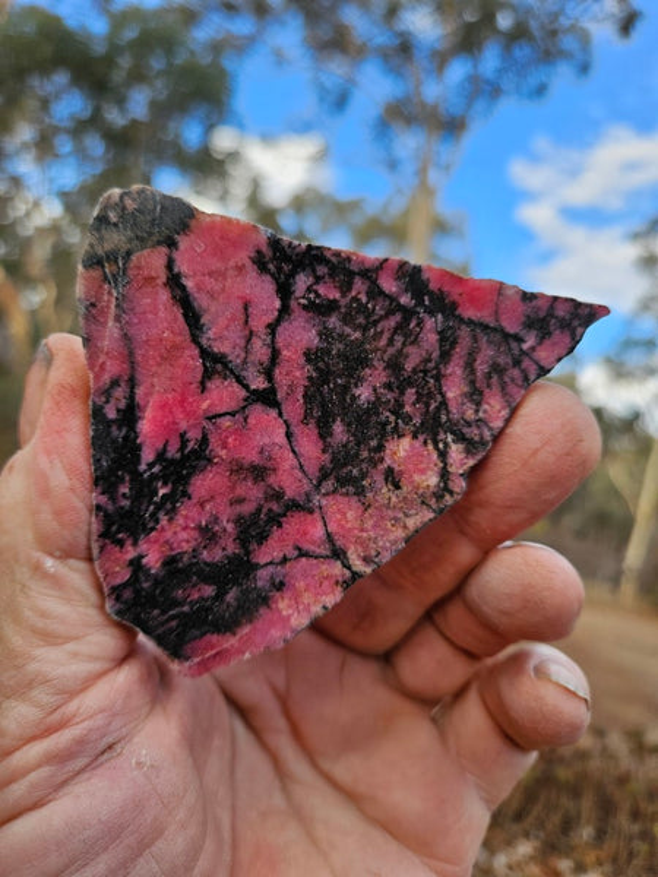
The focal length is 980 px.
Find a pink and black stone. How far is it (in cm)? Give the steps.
Location: (281, 415)
Opposite edges: (97, 516), (592, 306)
Span in pixels = sqrt((592 - 97)^2 + (516 - 306)^2) = 538 px
Physical span ≈ 10.8 cm
Distance from the camera = focal length * physical span / span in pixels = 980 * 10.8 / 538 = 19.7 cm
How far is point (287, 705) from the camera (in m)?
0.249
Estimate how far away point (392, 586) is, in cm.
23.8
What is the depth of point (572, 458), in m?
0.197
